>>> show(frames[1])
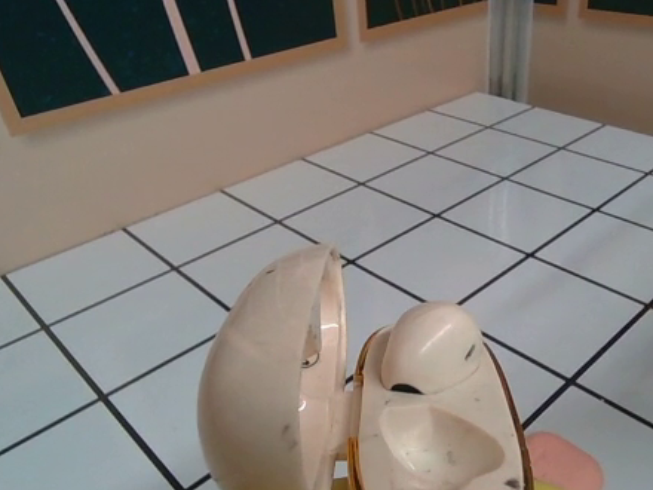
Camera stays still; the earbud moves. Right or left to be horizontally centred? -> Left.
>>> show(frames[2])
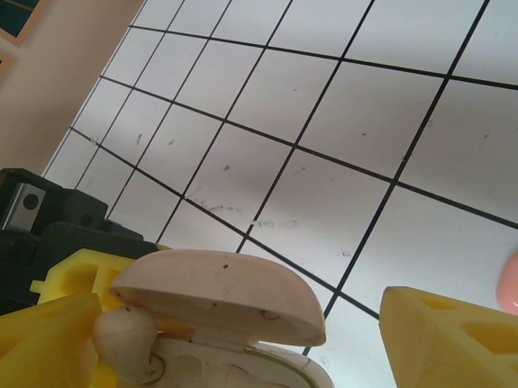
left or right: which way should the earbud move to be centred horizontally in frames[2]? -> Right.
